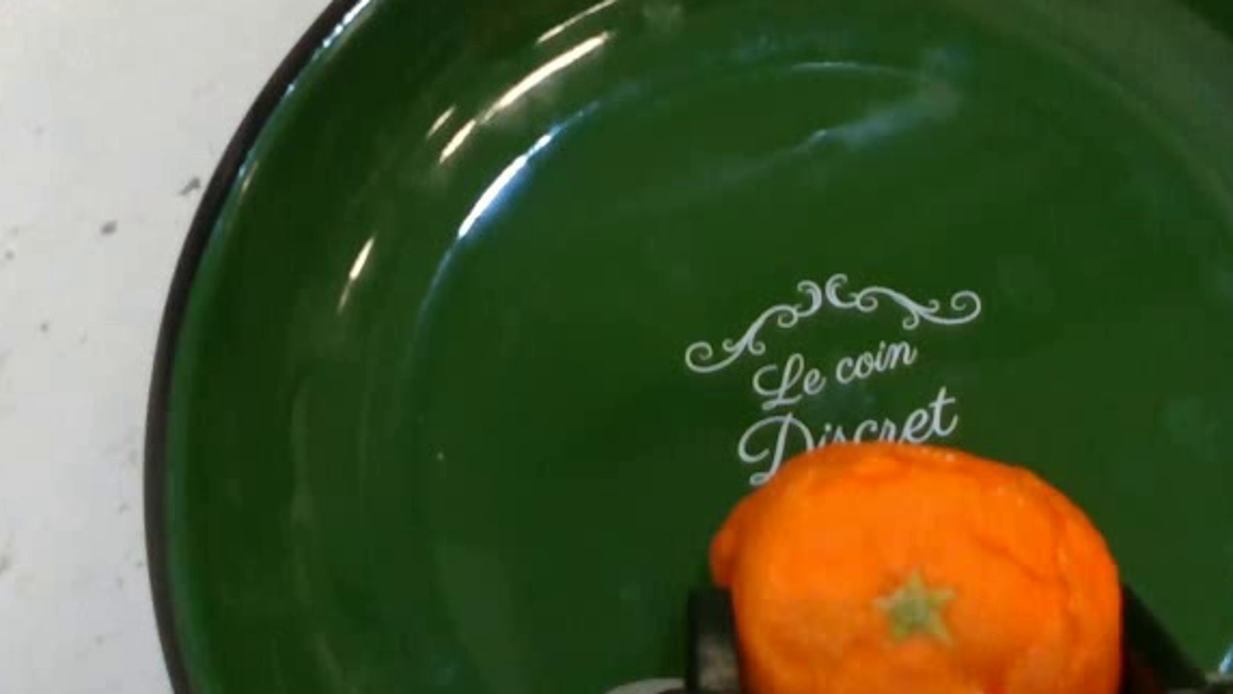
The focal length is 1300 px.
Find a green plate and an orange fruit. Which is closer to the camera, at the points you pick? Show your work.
Green plate: at (619, 210), depth ≈ 24.3 cm
Orange fruit: at (925, 598), depth ≈ 15.9 cm
Comparison: 15.9 < 24.3
Closer to the camera: orange fruit
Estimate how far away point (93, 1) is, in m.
0.266
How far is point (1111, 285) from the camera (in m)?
0.232
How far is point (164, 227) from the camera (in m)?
0.254
